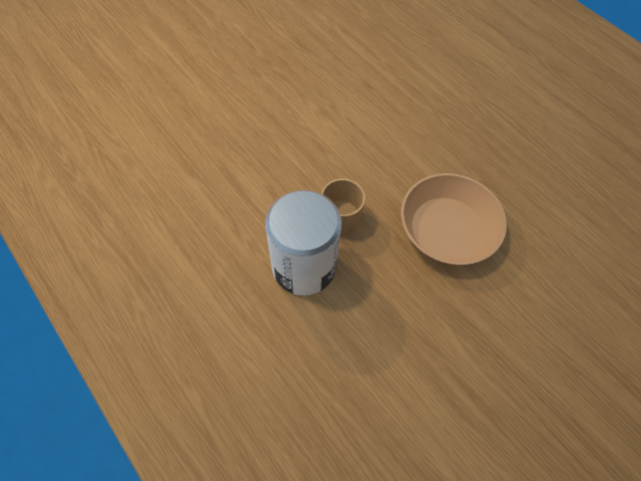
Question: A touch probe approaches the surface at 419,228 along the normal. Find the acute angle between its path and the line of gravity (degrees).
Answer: Approximately 1 degree.

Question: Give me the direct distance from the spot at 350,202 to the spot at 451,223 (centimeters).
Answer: Approximately 12.5 centimetres.

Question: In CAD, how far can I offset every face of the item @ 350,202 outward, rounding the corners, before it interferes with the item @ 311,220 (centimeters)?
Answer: Approximately 1.6 centimetres.

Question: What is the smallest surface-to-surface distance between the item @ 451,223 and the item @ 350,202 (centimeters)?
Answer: Approximately 4.4 centimetres.

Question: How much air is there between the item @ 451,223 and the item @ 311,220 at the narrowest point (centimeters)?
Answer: Approximately 8.2 centimetres.

